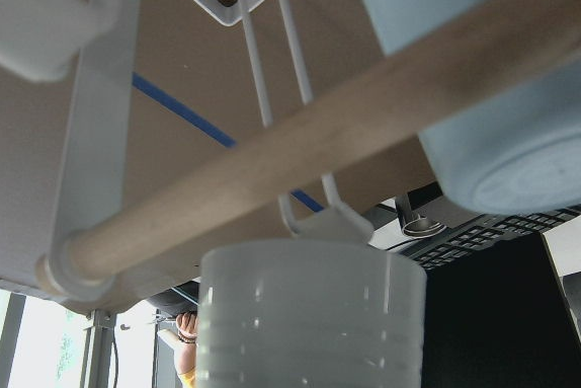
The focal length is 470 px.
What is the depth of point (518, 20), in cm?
6.1
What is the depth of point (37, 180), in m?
0.383
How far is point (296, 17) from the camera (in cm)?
26.1
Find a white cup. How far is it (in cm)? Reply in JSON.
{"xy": [312, 324], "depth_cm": 10.8}
